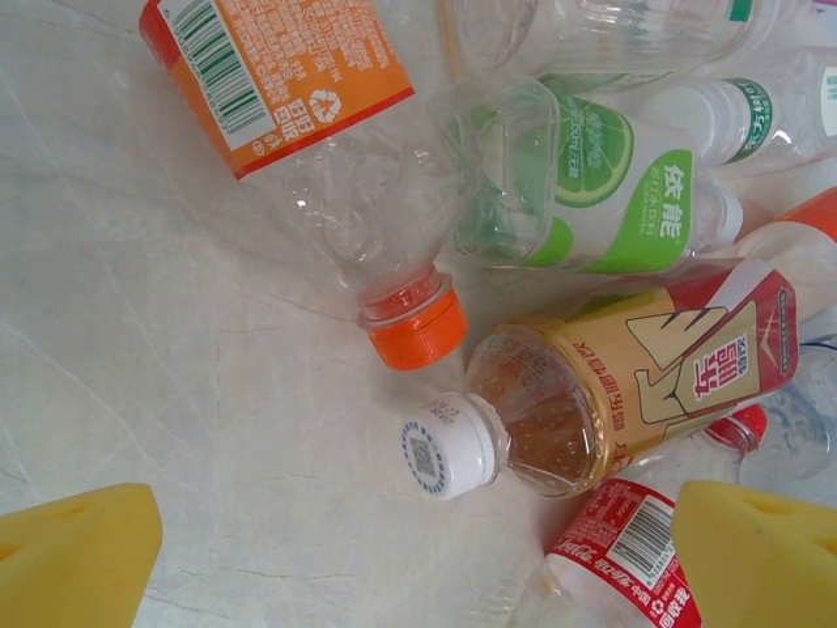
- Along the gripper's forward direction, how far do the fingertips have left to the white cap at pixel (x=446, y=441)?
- 5.3 cm
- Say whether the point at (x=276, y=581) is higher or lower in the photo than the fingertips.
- Lower
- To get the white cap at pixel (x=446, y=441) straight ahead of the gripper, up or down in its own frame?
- Down
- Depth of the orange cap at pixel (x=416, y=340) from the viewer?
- 15.1 cm
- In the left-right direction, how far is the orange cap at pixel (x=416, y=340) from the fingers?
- Right: 0.1 cm
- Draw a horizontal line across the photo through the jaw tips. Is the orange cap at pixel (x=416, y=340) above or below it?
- Above
